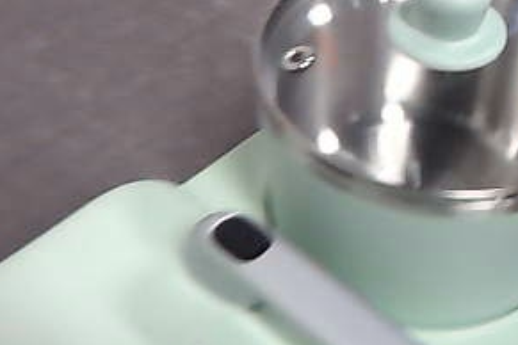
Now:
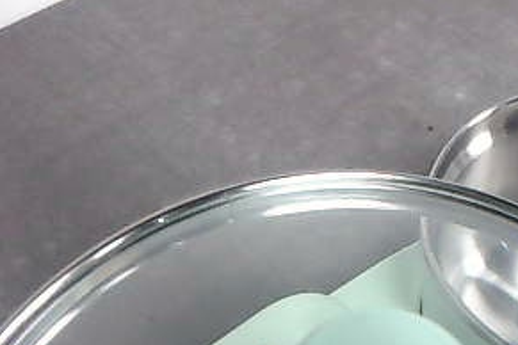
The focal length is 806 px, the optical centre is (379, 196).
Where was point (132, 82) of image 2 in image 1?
out of view
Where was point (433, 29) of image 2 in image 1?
out of view
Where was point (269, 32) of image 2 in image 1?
out of view
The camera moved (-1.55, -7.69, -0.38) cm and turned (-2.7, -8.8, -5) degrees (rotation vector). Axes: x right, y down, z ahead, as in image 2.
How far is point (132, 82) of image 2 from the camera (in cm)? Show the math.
Match in image 1: out of view, so can't triangulate
Depth by eye ≈ 58.8 cm
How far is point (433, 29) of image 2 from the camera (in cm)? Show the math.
Match in image 1: out of view, so can't triangulate
Depth by eye ≈ 61.8 cm
